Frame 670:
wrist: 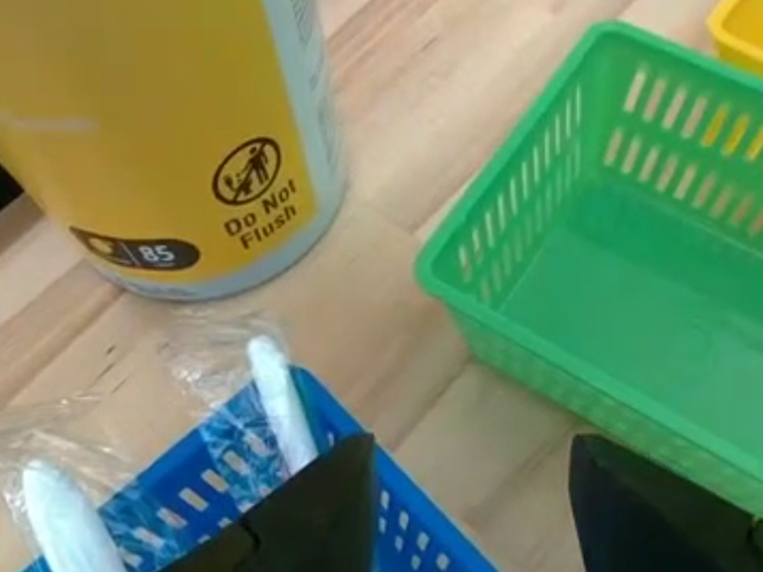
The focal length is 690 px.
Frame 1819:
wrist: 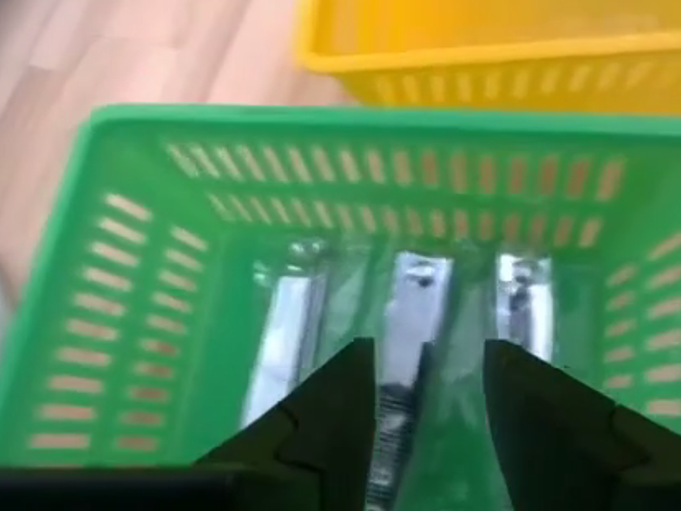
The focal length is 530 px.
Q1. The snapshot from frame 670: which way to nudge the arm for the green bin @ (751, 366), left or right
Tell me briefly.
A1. The answer is right.

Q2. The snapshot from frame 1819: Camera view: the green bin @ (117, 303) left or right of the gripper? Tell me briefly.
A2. My answer: left.

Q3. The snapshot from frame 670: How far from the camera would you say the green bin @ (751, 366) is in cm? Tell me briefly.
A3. 22.7 cm from the camera.

